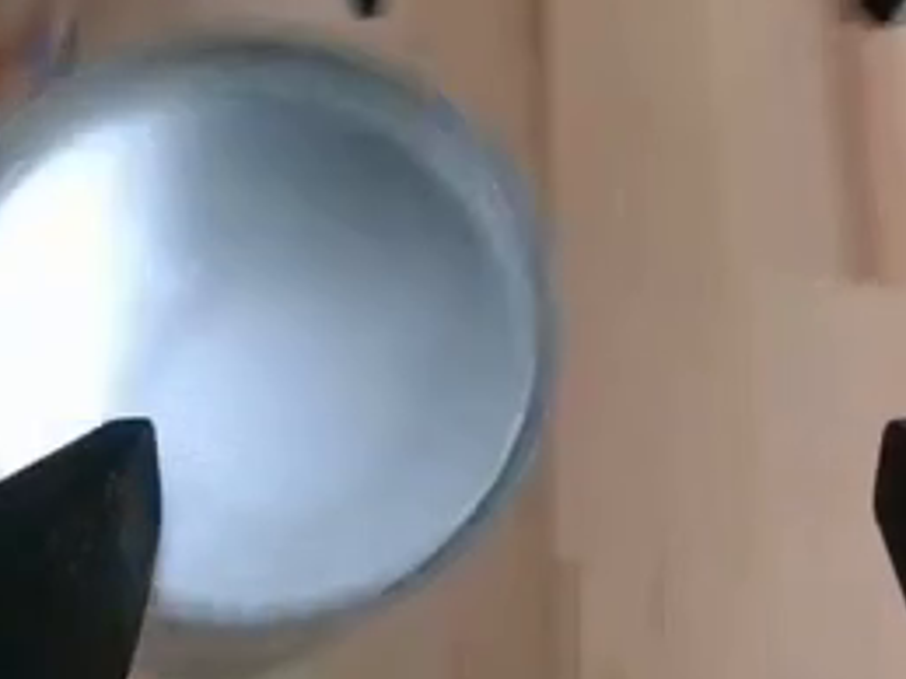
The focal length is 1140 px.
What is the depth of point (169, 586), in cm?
11.8
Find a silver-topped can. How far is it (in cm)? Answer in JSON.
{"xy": [236, 344], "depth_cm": 12.7}
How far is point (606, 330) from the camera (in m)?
0.239
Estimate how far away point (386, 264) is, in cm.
13.1
